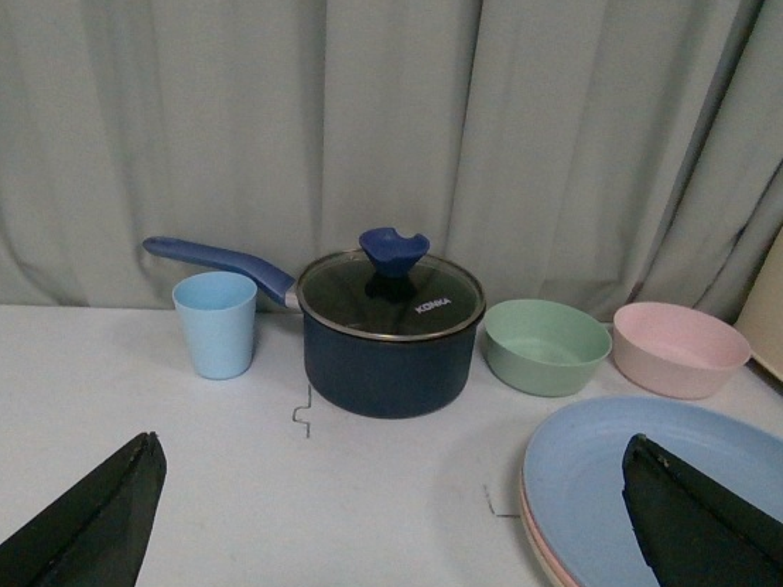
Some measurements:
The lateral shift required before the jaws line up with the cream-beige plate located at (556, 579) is 13 cm to the right.
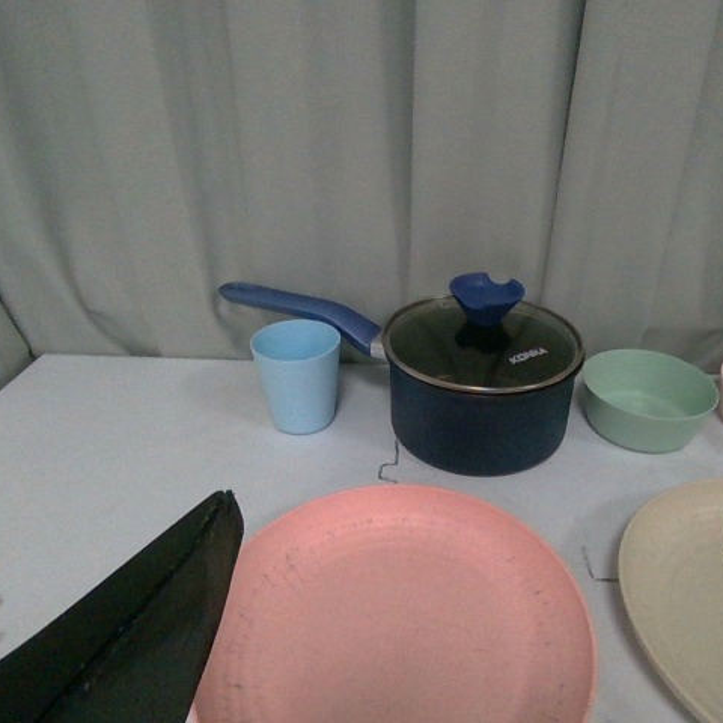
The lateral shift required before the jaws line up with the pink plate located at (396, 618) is 2 cm to the left.
